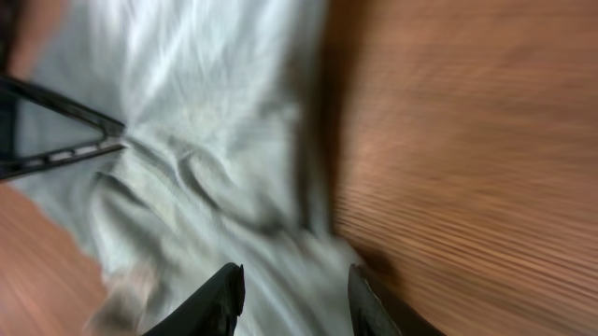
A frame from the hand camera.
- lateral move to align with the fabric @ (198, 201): left by 55 millimeters
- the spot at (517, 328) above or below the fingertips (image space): below
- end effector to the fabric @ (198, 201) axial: 75 millimeters
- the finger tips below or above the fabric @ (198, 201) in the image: below
